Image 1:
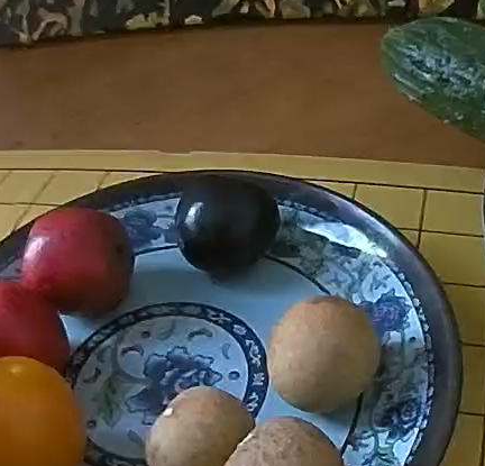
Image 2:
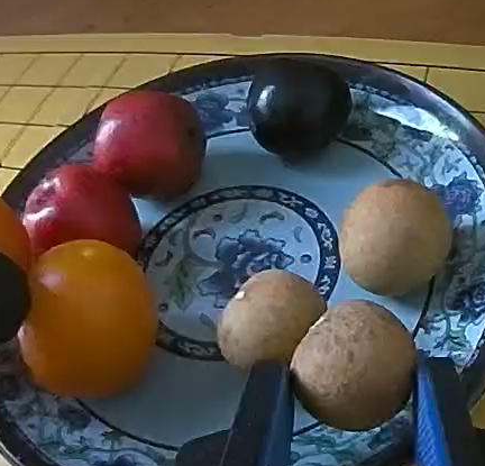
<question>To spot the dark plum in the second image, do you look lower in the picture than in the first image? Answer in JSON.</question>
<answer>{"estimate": "no"}</answer>
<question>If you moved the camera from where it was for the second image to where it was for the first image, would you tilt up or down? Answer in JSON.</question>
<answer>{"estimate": "up"}</answer>
